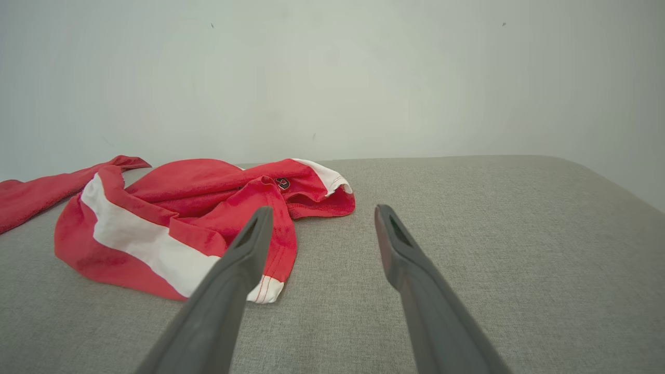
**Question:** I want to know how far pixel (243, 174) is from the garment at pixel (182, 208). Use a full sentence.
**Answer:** Between pixel (243, 174) and the garment at pixel (182, 208), the distance is 7.3 cm.

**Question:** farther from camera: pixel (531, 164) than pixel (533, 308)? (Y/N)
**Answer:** Y

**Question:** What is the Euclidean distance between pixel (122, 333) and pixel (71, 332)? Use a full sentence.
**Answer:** Pixel (122, 333) and pixel (71, 332) sit about 5.0 cm from each other.

